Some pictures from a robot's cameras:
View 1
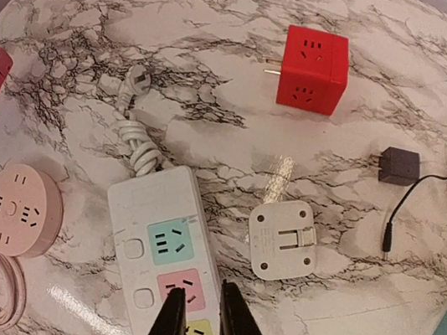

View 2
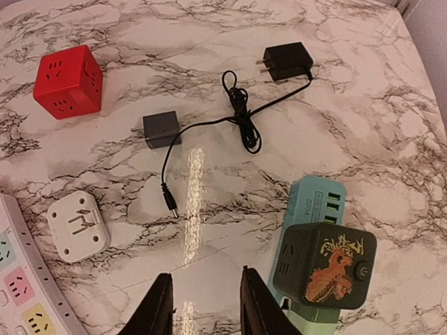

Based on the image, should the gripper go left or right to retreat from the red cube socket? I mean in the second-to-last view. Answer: Left
